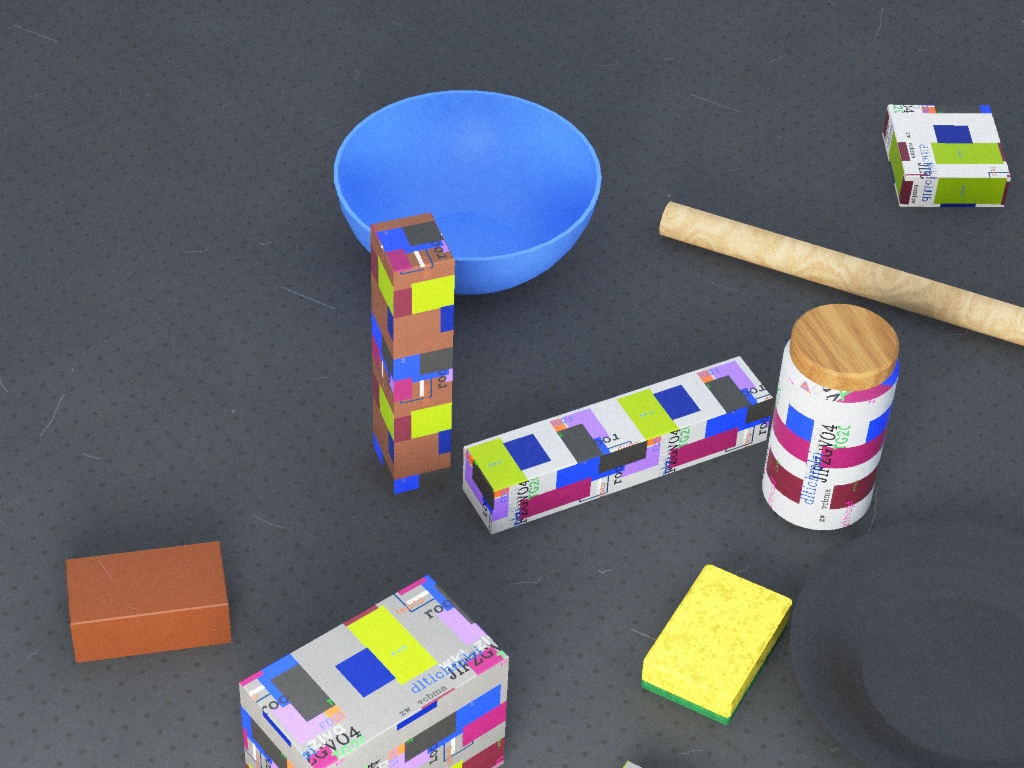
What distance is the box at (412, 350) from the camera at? 4.4 feet
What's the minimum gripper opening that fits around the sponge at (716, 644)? 0.2 feet
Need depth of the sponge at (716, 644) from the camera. 4.3 feet
